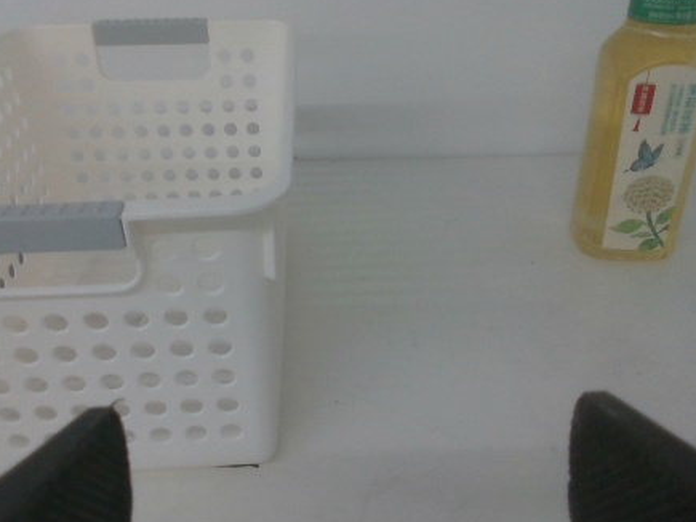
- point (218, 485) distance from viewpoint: 0.33 m
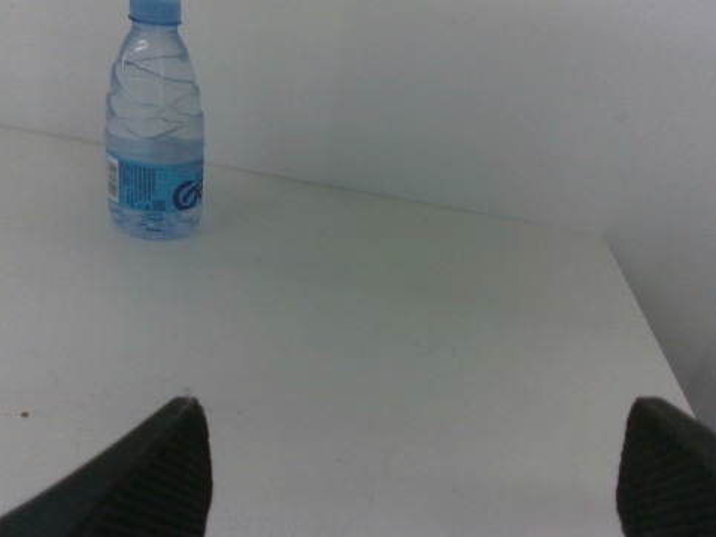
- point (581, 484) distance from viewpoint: 0.36 m
